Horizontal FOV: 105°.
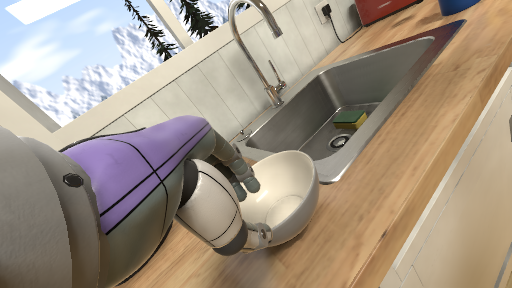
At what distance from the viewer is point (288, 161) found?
1.039ft

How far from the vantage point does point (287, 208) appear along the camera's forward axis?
0.981 feet

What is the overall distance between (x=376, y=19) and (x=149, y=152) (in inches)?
44.91

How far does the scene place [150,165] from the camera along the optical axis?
0.07 m

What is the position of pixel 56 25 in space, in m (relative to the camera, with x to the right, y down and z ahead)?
(-1.726, -1.025, 1.713)

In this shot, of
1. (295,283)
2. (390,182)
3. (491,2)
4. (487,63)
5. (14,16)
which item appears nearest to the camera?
(295,283)

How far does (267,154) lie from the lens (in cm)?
49.3

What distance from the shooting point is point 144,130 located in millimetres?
89

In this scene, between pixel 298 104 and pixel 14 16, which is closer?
pixel 298 104

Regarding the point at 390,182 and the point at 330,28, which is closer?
the point at 390,182

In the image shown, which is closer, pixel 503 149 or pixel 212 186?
pixel 212 186

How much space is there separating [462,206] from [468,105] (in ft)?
0.82

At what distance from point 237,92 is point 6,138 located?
762 mm

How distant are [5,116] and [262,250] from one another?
2.322ft

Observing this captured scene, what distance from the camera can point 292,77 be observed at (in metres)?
0.89

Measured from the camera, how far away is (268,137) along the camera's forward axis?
70.6 centimetres

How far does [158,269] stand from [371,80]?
0.80 meters

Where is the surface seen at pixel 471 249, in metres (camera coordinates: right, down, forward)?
(0.503, 0.246, 0.462)

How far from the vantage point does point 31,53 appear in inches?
65.32

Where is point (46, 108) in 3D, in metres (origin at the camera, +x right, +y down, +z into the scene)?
(-1.829, -0.310, 1.729)

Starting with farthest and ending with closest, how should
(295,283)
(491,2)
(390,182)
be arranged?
(491,2), (390,182), (295,283)

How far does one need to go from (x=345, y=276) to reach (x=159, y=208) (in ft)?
0.68

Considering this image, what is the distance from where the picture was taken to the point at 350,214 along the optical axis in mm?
241
